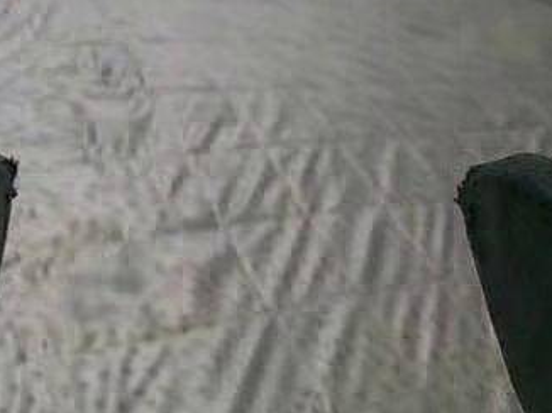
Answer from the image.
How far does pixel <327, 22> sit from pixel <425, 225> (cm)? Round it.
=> Approx. 35 cm.
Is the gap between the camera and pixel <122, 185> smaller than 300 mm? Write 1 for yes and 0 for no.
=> 0
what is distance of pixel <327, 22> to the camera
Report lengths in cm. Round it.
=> Approx. 94 cm.
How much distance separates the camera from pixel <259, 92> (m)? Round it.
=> Approx. 0.78 m.
